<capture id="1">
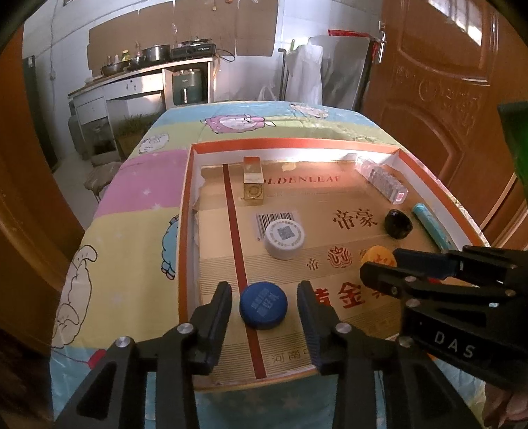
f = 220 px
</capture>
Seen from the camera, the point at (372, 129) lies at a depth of 436 millimeters.
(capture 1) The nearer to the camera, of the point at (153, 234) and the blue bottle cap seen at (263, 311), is the blue bottle cap seen at (263, 311).
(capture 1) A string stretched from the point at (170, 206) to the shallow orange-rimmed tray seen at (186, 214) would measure 50 millimeters.
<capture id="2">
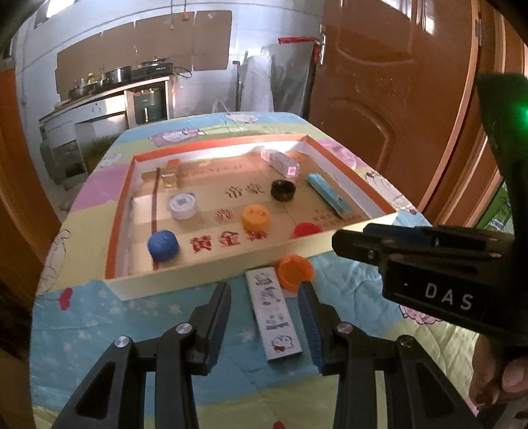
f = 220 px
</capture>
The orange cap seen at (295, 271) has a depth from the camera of 176 millimeters.
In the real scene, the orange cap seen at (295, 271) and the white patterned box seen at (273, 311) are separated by 42 millimeters, point to point.
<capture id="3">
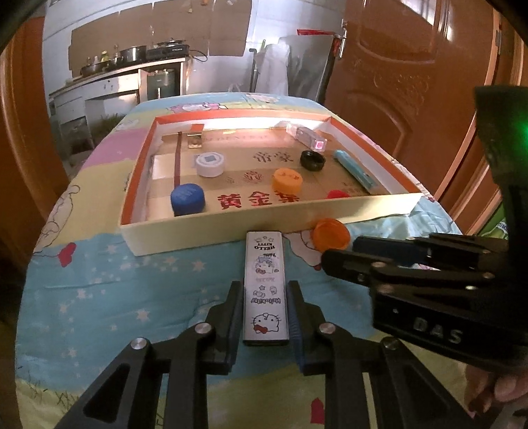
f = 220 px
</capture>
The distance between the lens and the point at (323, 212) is 167 millimeters.
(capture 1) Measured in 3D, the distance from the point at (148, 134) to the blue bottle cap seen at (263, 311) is 371 millimeters.
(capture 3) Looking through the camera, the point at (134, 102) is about 1334 millimeters away.
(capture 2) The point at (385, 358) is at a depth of 56 millimeters.
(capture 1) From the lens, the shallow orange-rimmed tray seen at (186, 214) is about 156 millimeters away.
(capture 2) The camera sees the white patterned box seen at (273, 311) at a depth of 146 millimeters.
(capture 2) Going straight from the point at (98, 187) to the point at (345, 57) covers 989 millimeters.
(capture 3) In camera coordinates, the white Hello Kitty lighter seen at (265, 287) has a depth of 120 millimeters.
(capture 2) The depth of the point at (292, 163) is 290 millimeters.
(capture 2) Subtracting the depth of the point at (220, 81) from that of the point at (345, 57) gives -1024 millimeters.
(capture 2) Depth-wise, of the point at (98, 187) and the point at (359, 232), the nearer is the point at (359, 232).
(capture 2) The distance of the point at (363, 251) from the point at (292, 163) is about 195 millimeters.
